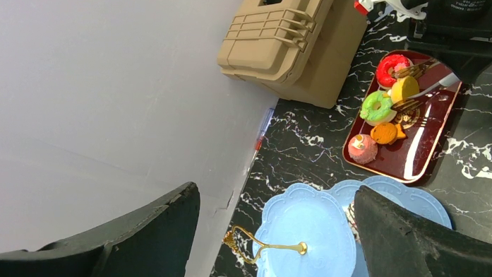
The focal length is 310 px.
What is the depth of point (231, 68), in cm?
66.1
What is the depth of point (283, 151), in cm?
75.2
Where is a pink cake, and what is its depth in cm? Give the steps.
Pixel: (361, 145)
Endpoints: (348, 149), (377, 149)
Span in pixels = 377 - 348 = 29 px
Actual span: about 5.2 cm
Depth = focal length * actual span / span in pixels = 310 * 5.2 / 29 = 55.6 cm
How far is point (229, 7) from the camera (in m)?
0.719
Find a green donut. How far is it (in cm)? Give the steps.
Pixel: (378, 103)
Endpoints: (363, 118), (388, 96)
Span in pixels = sqrt((388 - 363)^2 + (118 - 96)^2) = 33 px
Actual span: about 5.9 cm
Depth = focal length * actual span / span in pixels = 310 * 5.9 / 33 = 55.4 cm
